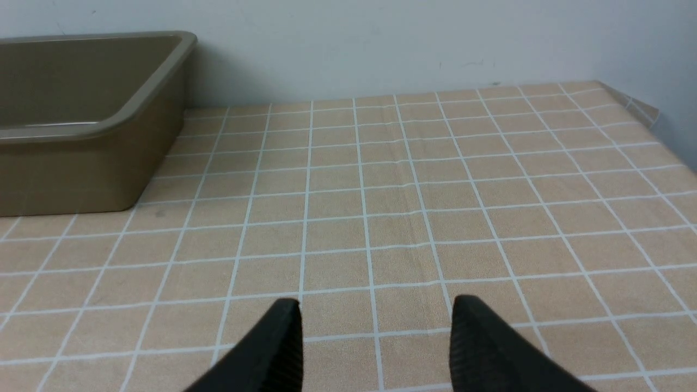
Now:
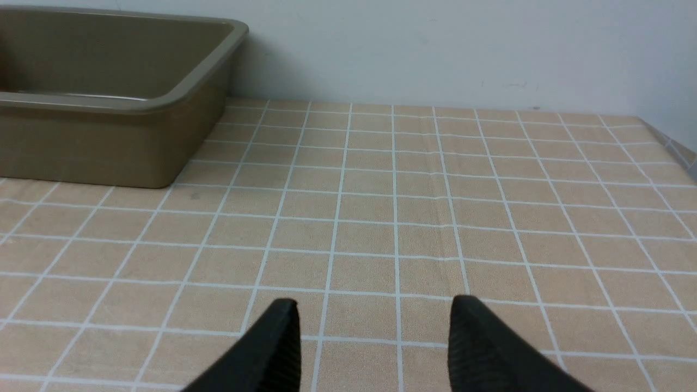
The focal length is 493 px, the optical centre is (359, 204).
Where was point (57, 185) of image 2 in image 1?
[19, 220]
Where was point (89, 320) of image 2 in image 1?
[61, 353]
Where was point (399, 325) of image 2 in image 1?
[375, 317]
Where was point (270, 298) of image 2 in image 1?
[243, 306]
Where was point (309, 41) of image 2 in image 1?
[260, 43]
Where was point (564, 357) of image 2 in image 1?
[540, 328]
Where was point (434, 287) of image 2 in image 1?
[408, 274]
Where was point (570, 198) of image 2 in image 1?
[536, 169]
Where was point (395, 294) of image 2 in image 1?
[369, 286]
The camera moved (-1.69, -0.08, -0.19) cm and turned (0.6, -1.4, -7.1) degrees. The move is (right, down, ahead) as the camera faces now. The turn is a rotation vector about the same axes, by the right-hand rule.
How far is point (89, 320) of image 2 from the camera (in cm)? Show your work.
Match in image 1: (61, 353)
Lens distortion: small
With the camera's turn undone = (61, 353) rotated by (-0.6, 1.4, 7.1) degrees = (60, 320)
Parallax in x = 60 - 89 = -29 px
Pixels from centre = 60 - 359 = -299 px
Depth = (focal length * move right - pixels from centre * move ahead) / parallax = (493 * (-1.69) - (-299) * (-0.19)) / (-29) = (-833.17 - 56.81) / (-29) = -889.98 / (-29) = 30.7 cm
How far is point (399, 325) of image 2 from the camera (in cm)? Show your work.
Match in image 1: (375, 317)
Lens distortion: small
With the camera's turn undone = (375, 317) rotated by (-0.6, 1.4, 7.1) degrees = (373, 324)
Parallax in x = 373 - 399 = -26 px
Pixels from centre = 373 - 359 = 14 px
Depth = (focal length * move right - pixels from centre * move ahead) / parallax = (493 * (-1.69) - 14 * (-0.19)) / (-26) = (-833.17 - (-2.66)) / (-26) = -830.51 / (-26) = 31.9 cm
